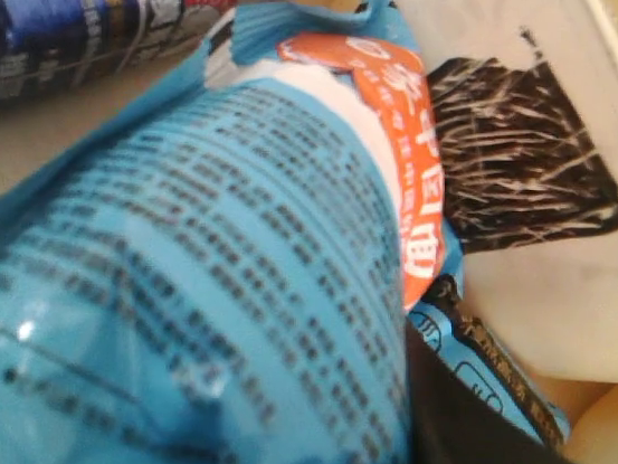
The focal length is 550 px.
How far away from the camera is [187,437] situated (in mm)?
62

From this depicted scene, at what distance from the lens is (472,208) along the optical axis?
0.152 metres

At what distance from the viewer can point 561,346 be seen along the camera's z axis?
16.1 centimetres

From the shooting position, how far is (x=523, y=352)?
0.174 m

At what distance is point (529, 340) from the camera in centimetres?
16.8

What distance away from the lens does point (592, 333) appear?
0.151 metres

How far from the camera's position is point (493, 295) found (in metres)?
0.164

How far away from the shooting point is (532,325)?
162 mm

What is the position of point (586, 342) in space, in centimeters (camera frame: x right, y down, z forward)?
(7.6, 3.0, 15.4)

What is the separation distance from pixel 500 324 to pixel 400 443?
10.9 cm

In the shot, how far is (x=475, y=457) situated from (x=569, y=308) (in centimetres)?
10.2

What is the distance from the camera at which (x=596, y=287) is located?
14.0cm

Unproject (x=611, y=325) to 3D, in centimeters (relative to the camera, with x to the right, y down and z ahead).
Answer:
(7.8, 2.4, 14.5)

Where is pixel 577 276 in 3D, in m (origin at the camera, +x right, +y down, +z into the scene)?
(0.068, 0.011, 0.142)
